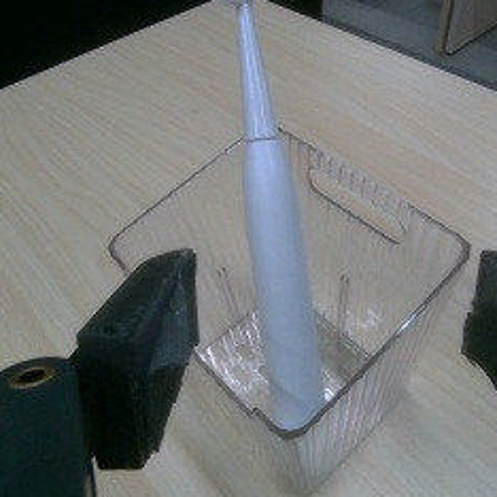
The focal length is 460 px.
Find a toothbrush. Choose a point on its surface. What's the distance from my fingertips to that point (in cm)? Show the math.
Where the fingertips would meet: pixel (328, 275), depth ~ 11.2 cm
Toothbrush: pixel (287, 332), depth ~ 19.8 cm
Ahead = object depth - fingertip depth = 19.8 - 11.2 = 8.6 cm
Right of the fingertips ~ -1.1 cm
Down from the fingertips ~ 3.0 cm
Distance = sqrt(ahead**2 + right**2 + down**2) = sqrt(8.6**2 + (-1.1)**2 + 3.0**2) = 9.2 cm
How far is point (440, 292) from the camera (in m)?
0.151
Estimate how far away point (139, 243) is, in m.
0.194
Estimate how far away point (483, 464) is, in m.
0.223
